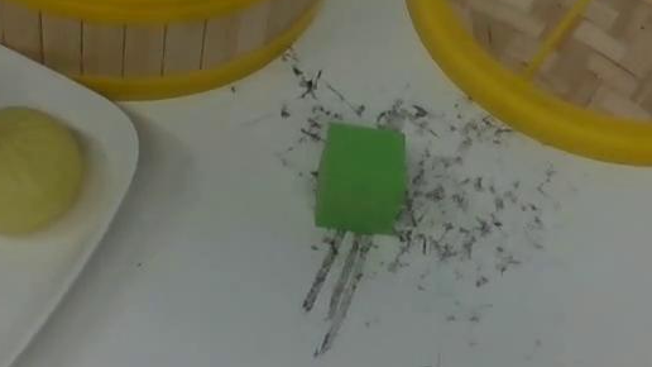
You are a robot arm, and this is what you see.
(1) How much is the distance from the surface at <334, 341> to the surface at <393, 292>, in millimetres?
Solution: 37 millimetres
(2) Do you think the surface at <282, 317> or the surface at <466, 3> is closer to the camera?
Solution: the surface at <282, 317>
(3) Say the depth of the surface at <617, 328>. Use millimetres.
Solution: 508 millimetres
(4) At what distance from the camera does the surface at <399, 341> appear, in millimetres?
Solution: 488 millimetres
(5) I need to know if the surface at <334, 341> is closer than 310 millimetres to the camera. True or false?
Solution: false
(6) Find the distance between the surface at <393, 292> and the camera. Use millimetres.
Solution: 502 millimetres
